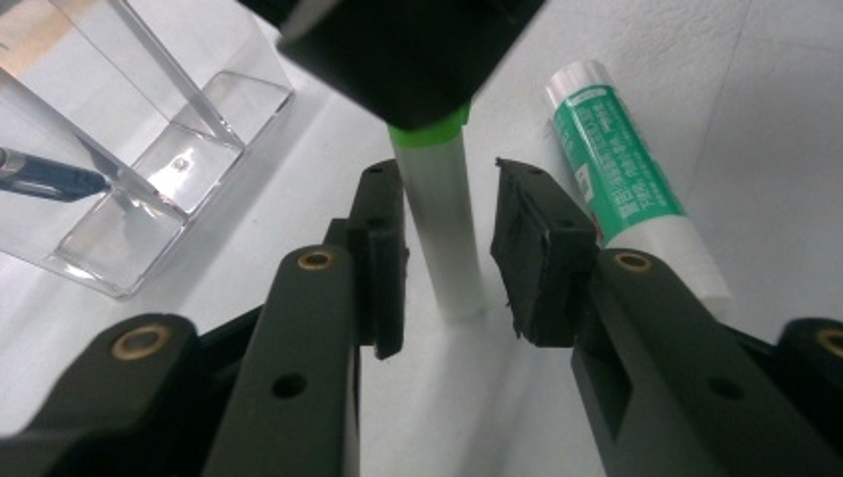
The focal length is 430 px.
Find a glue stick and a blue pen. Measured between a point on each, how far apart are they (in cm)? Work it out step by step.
Glue stick: at (637, 209), depth ≈ 12.4 cm
Blue pen: at (36, 175), depth ≈ 13.4 cm
Gap across the image ≈ 18.3 cm
Depth gap = 13.4 - 12.4 = 1.0 cm
Distance = √(gap across the image² + depth gap²) = √(18.3² + 1.0²) = 18.3 cm
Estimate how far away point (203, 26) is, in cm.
16.4
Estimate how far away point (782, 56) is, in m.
0.170
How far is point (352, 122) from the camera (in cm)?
20.0
